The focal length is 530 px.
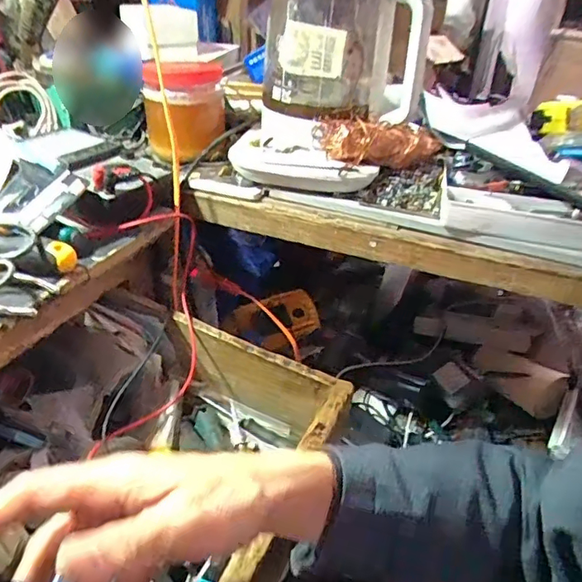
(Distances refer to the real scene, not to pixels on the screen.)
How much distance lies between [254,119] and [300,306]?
344mm

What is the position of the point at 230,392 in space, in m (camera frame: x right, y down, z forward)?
(-0.066, 0.110, 0.580)

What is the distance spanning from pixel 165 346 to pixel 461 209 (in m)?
0.332

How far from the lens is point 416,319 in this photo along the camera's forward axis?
2.974 ft

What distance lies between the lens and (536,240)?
495 millimetres

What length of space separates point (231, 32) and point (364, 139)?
62.6cm

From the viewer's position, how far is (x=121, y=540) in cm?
23.6

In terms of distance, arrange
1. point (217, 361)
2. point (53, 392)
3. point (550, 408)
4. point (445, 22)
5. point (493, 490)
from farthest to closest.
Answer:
point (445, 22), point (550, 408), point (217, 361), point (53, 392), point (493, 490)

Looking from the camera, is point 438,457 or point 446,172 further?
point 446,172

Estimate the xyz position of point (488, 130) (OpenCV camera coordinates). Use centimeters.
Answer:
(24.7, -20.2, 66.6)

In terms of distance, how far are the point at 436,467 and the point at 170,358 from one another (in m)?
0.311

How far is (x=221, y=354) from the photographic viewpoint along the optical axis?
555 mm

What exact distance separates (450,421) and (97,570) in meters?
0.639

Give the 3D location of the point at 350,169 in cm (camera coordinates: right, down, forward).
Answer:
(6.4, -12.9, 56.6)

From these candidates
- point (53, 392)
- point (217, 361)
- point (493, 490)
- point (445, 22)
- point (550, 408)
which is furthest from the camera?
point (445, 22)

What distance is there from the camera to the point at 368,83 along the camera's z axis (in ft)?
2.266

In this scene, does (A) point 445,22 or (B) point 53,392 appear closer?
(B) point 53,392

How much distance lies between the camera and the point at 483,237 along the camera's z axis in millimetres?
508

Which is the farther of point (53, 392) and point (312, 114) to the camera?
point (312, 114)

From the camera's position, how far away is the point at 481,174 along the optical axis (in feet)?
1.847

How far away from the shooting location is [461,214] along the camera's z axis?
1.657 ft

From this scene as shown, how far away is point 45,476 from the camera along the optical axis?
0.876 feet

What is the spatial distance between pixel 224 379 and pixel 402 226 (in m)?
0.248
